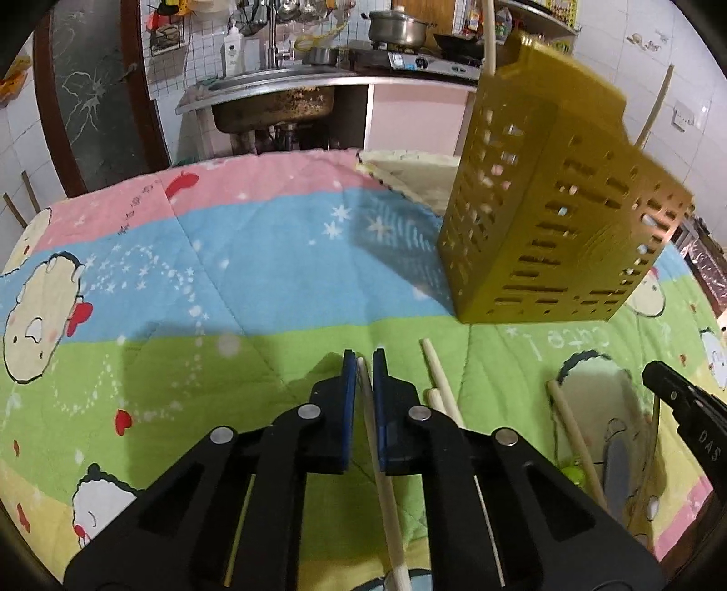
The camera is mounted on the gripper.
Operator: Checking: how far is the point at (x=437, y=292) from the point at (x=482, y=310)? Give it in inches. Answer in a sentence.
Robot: The vector from the point at (x=437, y=292) to the point at (x=482, y=310) has a length of 1.2 in.
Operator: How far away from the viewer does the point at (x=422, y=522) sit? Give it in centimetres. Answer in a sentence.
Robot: From the viewpoint of this photo, the point at (x=422, y=522) is 8.8 cm away.
